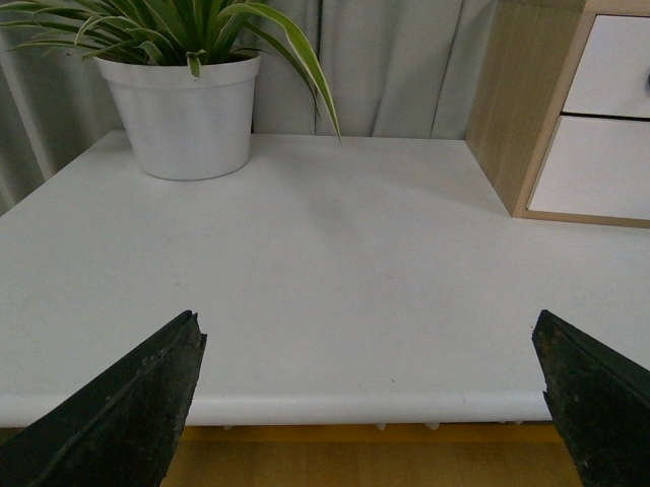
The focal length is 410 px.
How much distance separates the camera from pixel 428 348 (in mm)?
285

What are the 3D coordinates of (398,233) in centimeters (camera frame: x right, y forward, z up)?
(7.5, 41.2, 1.6)

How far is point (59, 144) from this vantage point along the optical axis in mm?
579

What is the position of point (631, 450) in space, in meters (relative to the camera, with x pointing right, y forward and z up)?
(0.054, 0.071, -0.035)

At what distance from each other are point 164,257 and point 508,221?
0.352m

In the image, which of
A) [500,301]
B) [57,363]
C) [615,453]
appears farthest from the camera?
[500,301]

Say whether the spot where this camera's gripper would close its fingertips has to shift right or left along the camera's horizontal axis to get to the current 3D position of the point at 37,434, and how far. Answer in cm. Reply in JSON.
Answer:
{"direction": "left", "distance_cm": 5.4}

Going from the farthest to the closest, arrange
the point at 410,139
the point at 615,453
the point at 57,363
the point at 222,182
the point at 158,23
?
the point at 410,139 > the point at 222,182 > the point at 158,23 > the point at 57,363 > the point at 615,453

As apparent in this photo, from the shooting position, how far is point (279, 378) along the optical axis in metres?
0.259

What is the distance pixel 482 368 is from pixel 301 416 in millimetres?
125

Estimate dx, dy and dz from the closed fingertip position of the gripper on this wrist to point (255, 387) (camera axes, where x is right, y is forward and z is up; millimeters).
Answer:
(-54, 151, -68)

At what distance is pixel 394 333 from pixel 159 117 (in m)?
0.331

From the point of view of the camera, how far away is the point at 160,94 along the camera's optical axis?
1.343ft

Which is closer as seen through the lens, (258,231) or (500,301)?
(500,301)

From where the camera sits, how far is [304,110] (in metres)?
0.610

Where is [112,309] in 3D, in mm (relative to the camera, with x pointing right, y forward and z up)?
(-161, 305, -46)

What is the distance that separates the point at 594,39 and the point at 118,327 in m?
0.441

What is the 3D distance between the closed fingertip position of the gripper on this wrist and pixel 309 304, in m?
0.218

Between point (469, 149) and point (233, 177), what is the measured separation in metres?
0.356

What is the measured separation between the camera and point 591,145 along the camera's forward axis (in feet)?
1.257

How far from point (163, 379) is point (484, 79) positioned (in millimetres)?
602

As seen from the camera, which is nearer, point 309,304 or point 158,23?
point 309,304

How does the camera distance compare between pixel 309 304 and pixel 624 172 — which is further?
pixel 624 172

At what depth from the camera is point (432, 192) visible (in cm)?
49.0

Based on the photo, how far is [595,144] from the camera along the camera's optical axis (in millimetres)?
382

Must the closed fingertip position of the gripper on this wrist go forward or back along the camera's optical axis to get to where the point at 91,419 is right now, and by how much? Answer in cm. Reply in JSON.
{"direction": "back", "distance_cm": 3.8}

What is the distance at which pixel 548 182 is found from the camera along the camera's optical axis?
410mm
